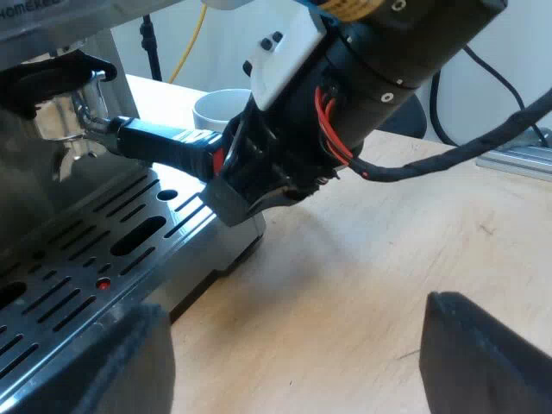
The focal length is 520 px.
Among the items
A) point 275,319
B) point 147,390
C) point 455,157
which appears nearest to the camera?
point 147,390

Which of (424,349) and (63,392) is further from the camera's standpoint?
(424,349)

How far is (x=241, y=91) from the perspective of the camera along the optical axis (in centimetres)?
56.5

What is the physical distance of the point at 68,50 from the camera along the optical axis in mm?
330

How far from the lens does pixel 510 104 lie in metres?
1.320

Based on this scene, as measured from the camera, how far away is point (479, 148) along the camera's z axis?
0.767 feet

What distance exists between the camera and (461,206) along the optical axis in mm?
541

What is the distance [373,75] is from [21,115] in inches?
8.84

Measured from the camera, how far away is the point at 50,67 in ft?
1.081

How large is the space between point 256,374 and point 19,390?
15.3 cm

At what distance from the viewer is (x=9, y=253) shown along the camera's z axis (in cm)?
40.9

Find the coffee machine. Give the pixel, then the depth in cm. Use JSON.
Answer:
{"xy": [52, 34], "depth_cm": 27.4}

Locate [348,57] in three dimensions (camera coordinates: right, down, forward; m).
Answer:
(0.029, -0.073, 0.235)

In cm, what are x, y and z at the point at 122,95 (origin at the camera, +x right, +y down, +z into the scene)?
(-14.5, -11.3, 47.7)

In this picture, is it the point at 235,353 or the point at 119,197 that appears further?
the point at 119,197

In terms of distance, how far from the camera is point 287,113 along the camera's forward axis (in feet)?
0.875

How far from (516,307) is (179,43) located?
1.506 meters

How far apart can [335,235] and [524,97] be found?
3.260ft
